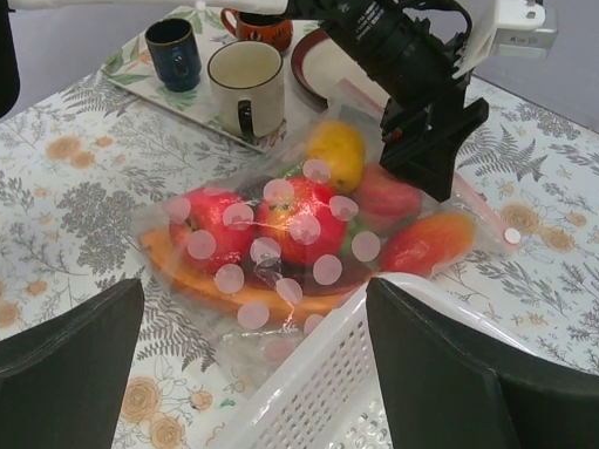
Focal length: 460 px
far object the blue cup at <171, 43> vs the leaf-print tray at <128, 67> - The leaf-print tray
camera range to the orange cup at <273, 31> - 0.626 m
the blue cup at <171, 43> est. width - 0.061 m
